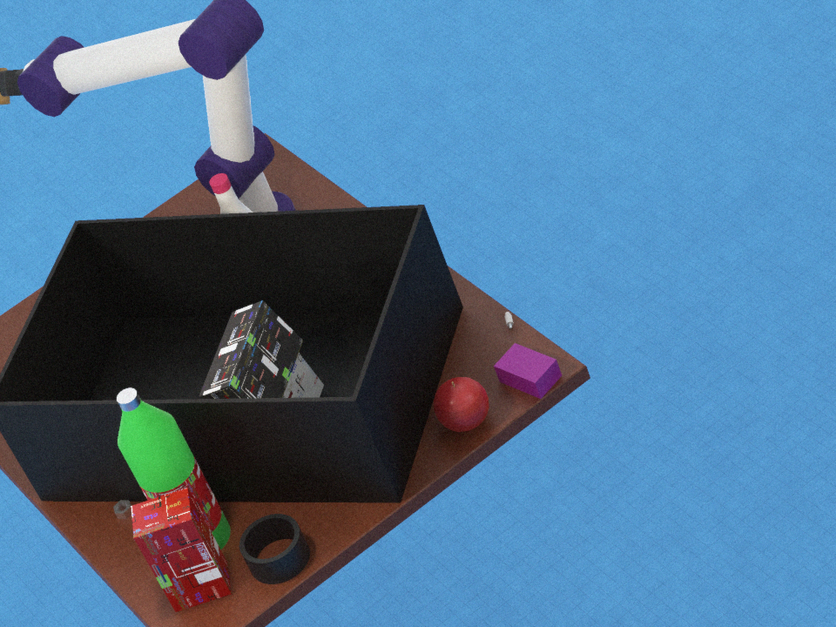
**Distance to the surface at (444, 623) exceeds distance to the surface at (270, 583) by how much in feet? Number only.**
3.0

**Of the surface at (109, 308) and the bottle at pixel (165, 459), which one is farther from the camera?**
surface at (109, 308)

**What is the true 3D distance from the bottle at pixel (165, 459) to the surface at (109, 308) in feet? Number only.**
1.9

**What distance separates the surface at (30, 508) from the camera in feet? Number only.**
15.8

